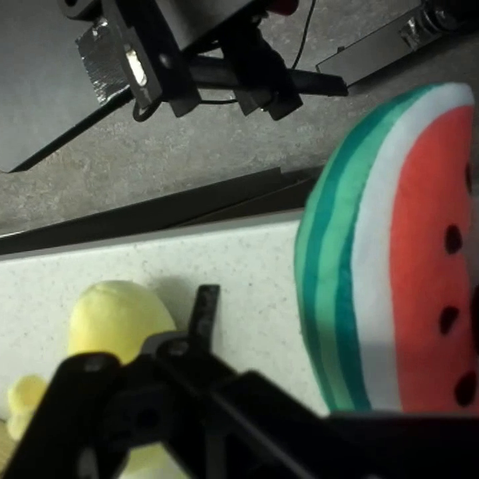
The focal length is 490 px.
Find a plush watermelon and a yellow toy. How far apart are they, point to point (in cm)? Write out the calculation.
Plush watermelon: pixel (382, 281), depth: about 12.5 cm
Yellow toy: pixel (119, 313), depth: about 20.2 cm
Gap in the image plane: about 9.0 cm
Depth gap = 20.2 - 12.5 = 7.7 cm
Straight-line distance = sqrt(gap in the image plane^2 + depth gap^2) = sqrt(9.0^2 + 7.7^2) = 11.8 cm
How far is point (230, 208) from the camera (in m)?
0.79
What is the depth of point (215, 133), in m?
1.25
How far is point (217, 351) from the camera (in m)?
0.23
